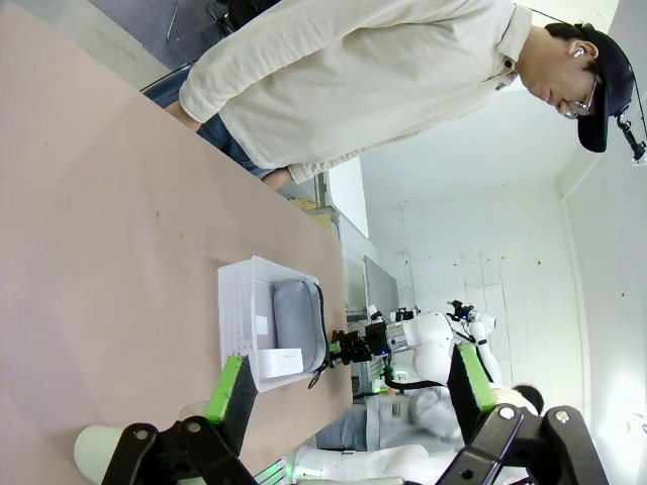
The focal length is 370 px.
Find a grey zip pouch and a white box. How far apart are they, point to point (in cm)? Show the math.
Grey zip pouch: pixel (297, 297), depth ≈ 74.5 cm
White box: pixel (246, 298), depth ≈ 55.4 cm
Offset in the image plane ≈ 7.0 cm
Depth offset = 74.5 - 55.4 = 19.1 cm
Straight-line distance = √(offset in the image plane² + depth offset²) = √(7.0² + 19.1²) = 20.3 cm
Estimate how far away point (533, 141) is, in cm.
263.0
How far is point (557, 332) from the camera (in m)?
2.884
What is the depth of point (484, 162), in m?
2.966
